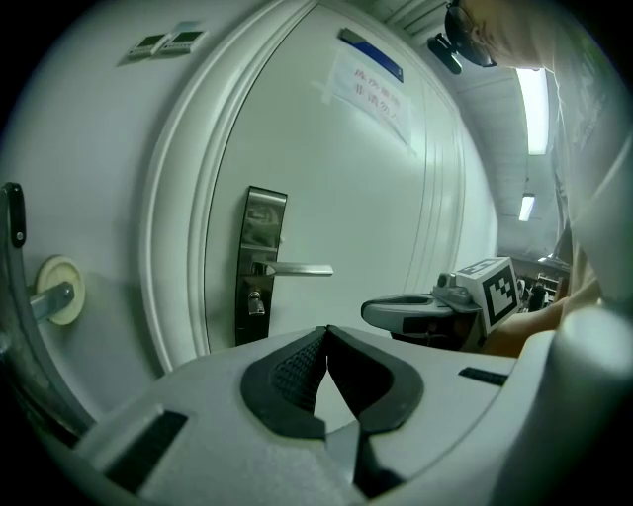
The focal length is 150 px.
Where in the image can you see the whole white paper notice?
[372, 84]

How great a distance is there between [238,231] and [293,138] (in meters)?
0.207

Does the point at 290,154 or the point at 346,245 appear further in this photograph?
the point at 346,245

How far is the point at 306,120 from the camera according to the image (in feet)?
0.816

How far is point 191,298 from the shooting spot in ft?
0.709

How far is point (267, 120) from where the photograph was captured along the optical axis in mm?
220

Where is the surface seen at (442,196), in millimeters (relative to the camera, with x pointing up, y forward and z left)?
(244, 512, -524)

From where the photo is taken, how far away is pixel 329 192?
302 mm

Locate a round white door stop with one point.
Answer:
(62,270)

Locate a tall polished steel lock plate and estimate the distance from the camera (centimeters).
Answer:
(262,222), 24.9 centimeters

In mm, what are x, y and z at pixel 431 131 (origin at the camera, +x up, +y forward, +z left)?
(507, 433, -466)

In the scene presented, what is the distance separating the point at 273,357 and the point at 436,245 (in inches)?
27.86

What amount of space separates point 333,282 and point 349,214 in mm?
161

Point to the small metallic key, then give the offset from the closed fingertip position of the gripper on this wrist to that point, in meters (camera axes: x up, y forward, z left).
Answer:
(255, 301), offset (-0.034, 0.136, 0.122)

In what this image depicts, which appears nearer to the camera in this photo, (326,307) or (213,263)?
(213,263)

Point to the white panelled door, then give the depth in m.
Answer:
[336, 198], 0.311 m

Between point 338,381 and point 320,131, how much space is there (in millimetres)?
392

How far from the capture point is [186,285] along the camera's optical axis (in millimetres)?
208

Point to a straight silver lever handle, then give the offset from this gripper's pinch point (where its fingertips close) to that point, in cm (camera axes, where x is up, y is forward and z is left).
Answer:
[302,269], offset (2.7, 12.6, 3.7)

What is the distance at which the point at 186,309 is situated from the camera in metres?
0.210

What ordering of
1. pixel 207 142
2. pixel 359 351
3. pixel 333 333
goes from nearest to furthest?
pixel 359 351 → pixel 333 333 → pixel 207 142

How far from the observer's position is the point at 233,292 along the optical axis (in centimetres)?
25.4

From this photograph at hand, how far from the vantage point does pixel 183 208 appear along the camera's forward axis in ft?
0.605
